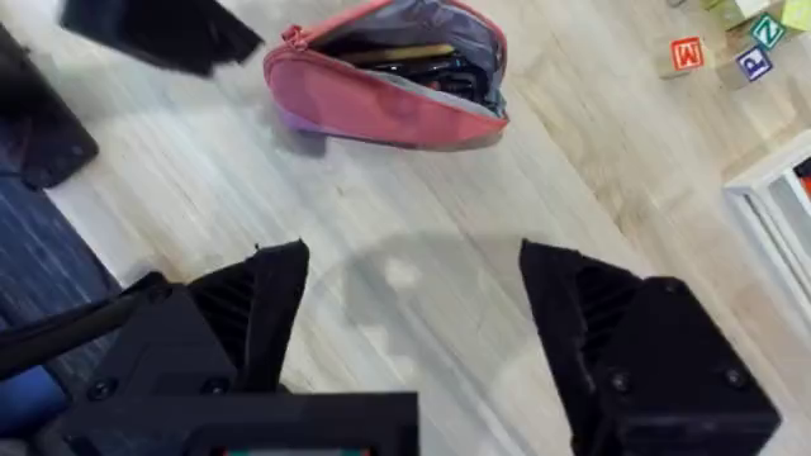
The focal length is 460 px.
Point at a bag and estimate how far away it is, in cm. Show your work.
Position in the image: (338, 99)
Opposite edges: (265, 73), (503, 73)
Span in pixels = 503 - 265 = 238 px
True span: about 21.9 cm
Depth = focal length * true span / span in pixels = 460 * 21.9 / 238 = 42.3 cm
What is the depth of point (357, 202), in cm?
48.2
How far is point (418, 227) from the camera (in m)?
0.485
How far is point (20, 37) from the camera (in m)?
0.465
